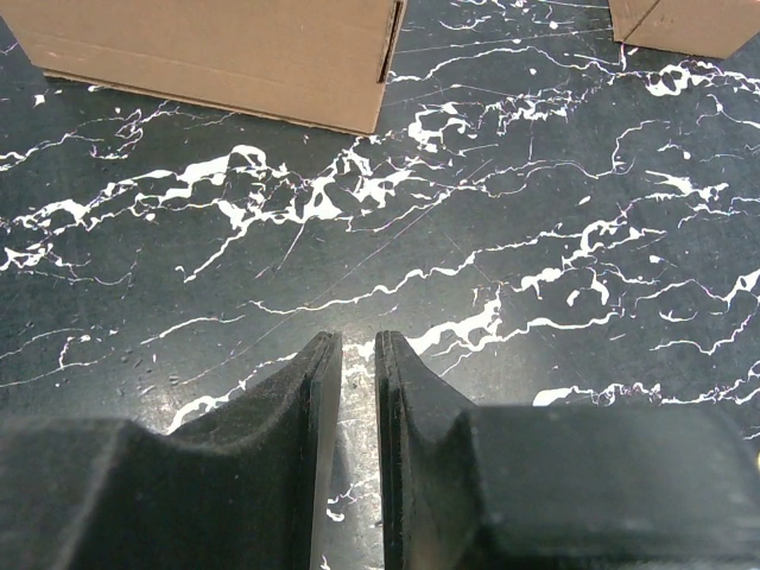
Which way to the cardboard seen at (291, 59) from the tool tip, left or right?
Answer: Left
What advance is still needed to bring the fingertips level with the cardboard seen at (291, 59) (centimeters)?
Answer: ~16.4cm
